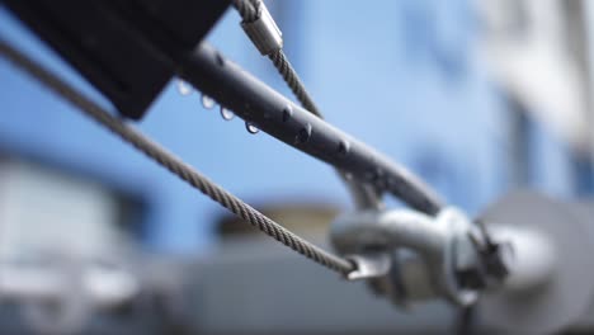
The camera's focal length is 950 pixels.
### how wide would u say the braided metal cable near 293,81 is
0.4 centimetres

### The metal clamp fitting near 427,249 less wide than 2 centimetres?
no

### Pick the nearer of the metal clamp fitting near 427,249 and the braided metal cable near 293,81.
the braided metal cable

